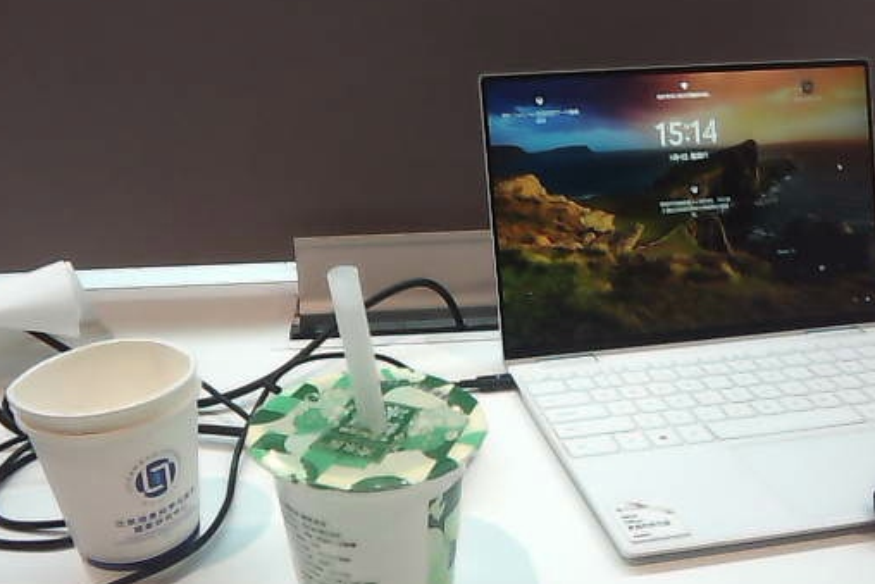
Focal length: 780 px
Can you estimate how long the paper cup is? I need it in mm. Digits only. 101
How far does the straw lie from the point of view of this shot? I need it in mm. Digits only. 279
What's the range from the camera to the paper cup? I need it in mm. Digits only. 319
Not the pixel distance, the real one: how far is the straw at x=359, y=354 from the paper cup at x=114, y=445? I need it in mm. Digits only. 116
